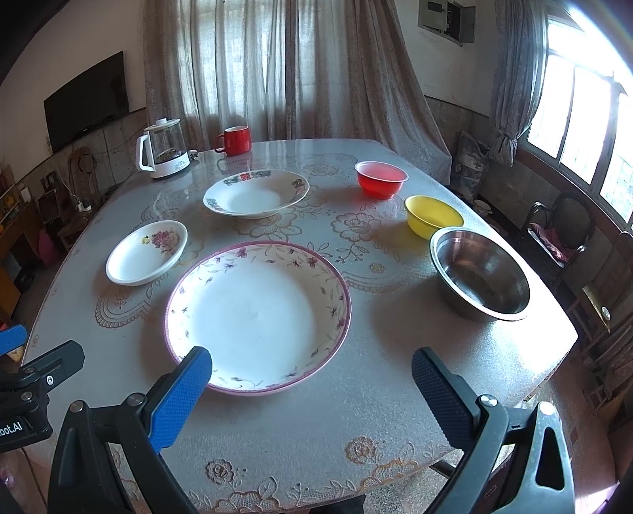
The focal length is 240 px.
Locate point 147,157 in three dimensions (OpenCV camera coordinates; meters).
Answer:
(-0.463, -0.337, 0.518)

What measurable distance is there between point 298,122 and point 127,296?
5.931 feet

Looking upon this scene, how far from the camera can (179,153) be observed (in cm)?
58.2

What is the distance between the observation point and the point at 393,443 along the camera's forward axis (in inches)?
6.77

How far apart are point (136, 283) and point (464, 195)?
9.189 feet

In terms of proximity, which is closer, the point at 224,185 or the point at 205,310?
the point at 205,310

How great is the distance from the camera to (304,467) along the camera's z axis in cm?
15.8

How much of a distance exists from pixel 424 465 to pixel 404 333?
14.8 centimetres

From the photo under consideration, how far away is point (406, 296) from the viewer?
0.293 meters

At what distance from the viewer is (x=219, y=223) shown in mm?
404

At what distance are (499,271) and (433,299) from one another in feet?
0.433

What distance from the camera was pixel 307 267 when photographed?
12.15 inches

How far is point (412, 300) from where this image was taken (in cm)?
29.0

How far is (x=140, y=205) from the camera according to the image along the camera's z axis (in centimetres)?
47.4

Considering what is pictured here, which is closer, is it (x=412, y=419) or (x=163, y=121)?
(x=412, y=419)

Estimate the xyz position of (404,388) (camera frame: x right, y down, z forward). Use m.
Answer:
(0.093, 0.111, 0.211)

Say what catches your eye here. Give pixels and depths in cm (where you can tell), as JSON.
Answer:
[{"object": "steel bowl", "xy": [479, 272], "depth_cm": 31.4}, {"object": "large purple-rimmed plate", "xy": [257, 316], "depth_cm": 26.5}, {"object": "deep patterned plate", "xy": [256, 193], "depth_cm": 47.2}, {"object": "red mug", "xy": [235, 140], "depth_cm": 65.0}, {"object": "red bowl", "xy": [380, 179]}, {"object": "yellow bowl", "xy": [432, 216], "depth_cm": 41.7}]

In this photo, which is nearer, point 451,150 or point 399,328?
point 399,328
